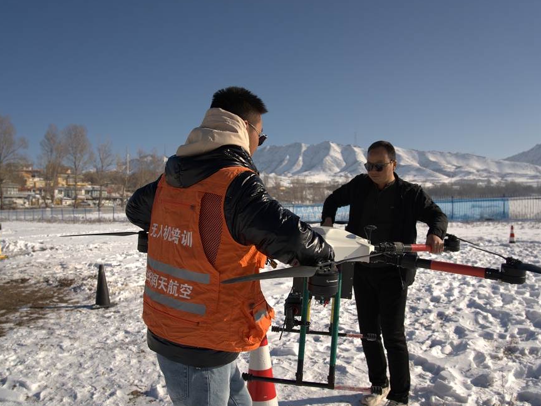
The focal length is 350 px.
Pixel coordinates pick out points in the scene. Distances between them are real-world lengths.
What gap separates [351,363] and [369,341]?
2.52 ft

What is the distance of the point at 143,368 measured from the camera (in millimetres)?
3519

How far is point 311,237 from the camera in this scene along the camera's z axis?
56.5 inches

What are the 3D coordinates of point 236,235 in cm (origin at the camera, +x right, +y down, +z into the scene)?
(-14, 13, 142)

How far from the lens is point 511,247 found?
1107 centimetres

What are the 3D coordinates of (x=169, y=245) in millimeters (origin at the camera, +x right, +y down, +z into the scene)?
(-453, 189, 1546)

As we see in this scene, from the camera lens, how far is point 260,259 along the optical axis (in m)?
1.62

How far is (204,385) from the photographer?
1491 mm

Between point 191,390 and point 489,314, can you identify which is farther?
point 489,314

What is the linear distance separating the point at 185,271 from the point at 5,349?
391 cm

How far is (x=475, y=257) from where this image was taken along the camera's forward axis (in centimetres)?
943

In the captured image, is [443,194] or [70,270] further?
[443,194]

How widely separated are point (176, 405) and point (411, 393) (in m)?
2.31

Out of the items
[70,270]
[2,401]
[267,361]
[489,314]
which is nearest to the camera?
[267,361]

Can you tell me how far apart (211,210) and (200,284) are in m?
0.32

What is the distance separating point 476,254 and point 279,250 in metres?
10.5

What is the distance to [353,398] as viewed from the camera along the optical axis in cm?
298

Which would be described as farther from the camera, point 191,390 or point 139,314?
point 139,314

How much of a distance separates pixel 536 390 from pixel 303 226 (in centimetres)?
299

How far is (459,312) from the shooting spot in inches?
198

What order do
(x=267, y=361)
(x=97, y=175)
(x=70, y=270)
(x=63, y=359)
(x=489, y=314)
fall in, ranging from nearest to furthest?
1. (x=267, y=361)
2. (x=63, y=359)
3. (x=489, y=314)
4. (x=70, y=270)
5. (x=97, y=175)

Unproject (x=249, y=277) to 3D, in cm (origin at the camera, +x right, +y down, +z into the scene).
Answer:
(-8, 30, 139)

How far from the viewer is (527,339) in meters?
3.98
